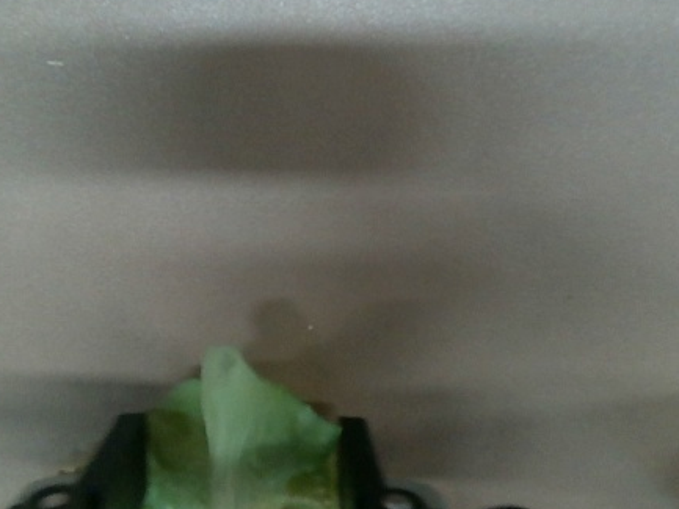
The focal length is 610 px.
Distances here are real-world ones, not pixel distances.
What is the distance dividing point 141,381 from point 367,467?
6.5 centimetres

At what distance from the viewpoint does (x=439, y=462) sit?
16.7 cm

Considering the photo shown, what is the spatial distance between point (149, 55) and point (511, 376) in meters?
0.118

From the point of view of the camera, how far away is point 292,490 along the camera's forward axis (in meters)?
0.152

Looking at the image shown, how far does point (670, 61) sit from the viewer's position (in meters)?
0.135

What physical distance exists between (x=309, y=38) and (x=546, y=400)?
0.354ft

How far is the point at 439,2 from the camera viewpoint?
0.129m

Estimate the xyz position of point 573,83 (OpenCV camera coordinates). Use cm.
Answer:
(5.1, -3.8, 13.6)

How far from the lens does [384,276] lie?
0.150 meters

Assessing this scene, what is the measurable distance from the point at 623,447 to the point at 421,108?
0.104 m

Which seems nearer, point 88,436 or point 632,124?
point 632,124

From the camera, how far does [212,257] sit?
0.147 meters

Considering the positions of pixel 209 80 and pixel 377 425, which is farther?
pixel 377 425

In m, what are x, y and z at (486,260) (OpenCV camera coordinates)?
(0.035, 0.001, 0.149)

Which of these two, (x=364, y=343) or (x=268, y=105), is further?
(x=364, y=343)

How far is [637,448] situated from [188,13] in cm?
15.6

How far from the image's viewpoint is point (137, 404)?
160 millimetres

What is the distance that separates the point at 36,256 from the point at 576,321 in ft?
0.442

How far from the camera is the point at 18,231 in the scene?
144mm

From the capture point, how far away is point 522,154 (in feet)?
0.462

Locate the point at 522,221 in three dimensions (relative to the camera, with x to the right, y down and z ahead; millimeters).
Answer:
(43, -8, 146)
